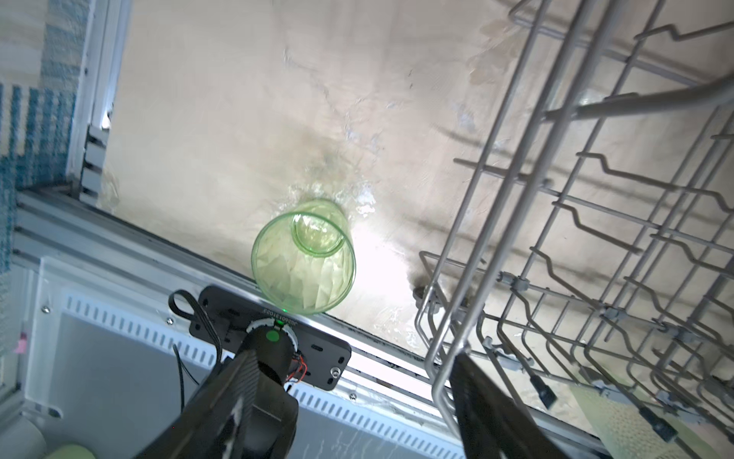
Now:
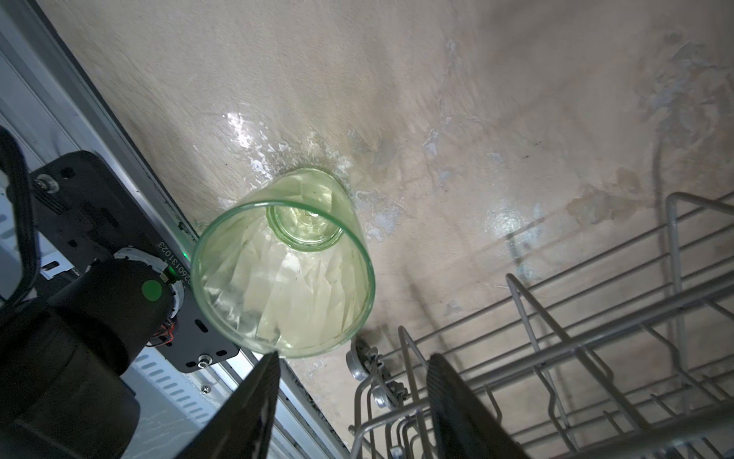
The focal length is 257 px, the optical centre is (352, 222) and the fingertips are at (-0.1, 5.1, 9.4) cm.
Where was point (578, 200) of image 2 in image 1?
[475, 72]
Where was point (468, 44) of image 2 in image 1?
[323, 73]
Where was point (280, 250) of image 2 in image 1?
[318, 263]
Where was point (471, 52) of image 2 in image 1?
[328, 74]
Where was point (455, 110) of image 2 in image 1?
[347, 105]
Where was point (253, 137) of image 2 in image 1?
[266, 214]
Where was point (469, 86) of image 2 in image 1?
[342, 88]
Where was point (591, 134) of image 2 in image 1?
[438, 34]
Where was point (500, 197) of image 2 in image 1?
[420, 120]
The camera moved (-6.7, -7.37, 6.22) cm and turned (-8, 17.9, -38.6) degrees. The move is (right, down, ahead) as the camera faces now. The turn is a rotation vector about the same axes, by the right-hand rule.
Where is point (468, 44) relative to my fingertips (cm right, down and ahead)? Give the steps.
In image 1: (323, 73)
Lens distortion: small, but non-square pixels can throw off triangulation
Depth by eye ≈ 16.0 cm
Right of the camera ≈ 7.3 cm
Down from the camera ≈ -10.3 cm
From the fingertips = (right, down, depth) - fingertips = (7.3, -10.3, 16.0) - (-0.1, 5.1, 9.4) = (7.4, -15.4, 6.6) cm
Between the fingers? no
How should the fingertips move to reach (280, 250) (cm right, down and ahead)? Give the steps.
In image 1: (318, 263)
Lens distortion: small
Without the rotation = (318, 263) rotated by (8, -17.9, 38.6) degrees = (228, 170)
Shift in y = 170 - 250 = -80 px
Pixels from centre = 170 - 222 = -52 px
Depth = (focal length * move down - pixels from centre * move ahead) / shift = (257 * (-7.37) - (-52) * 6.22) / (-80) = (-1894.09 - (-323.44)) / (-80) = -1570.65 / (-80) = 19.6 cm
Right of the camera = (x - centre x) * depth / focal length = (280 - 352) * 19.6 / 257 = -5.5 cm
Down from the camera = (y - centre y) * depth / focal length = (250 - 222) * 19.6 / 257 = 2.1 cm
From the fingertips = (right, down, depth) - fingertips = (-5.5, 2.1, 19.6) - (-0.1, 5.1, 9.4) = (-5.4, -3.0, 10.2) cm
Between the fingers? no
